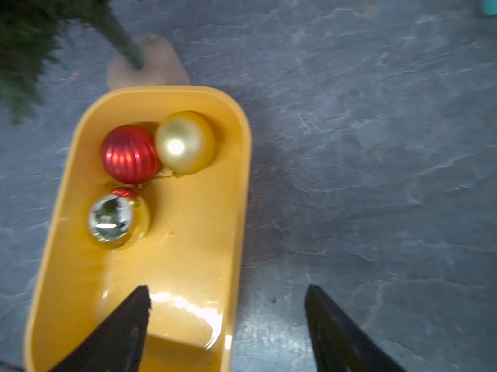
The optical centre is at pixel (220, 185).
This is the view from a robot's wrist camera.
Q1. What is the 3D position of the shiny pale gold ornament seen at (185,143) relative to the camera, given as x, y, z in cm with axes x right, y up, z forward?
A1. (-3.7, 3.2, 19.2)

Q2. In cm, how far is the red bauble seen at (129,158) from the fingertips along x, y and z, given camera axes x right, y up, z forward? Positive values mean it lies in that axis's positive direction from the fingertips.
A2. (-9.3, 7.1, 10.7)

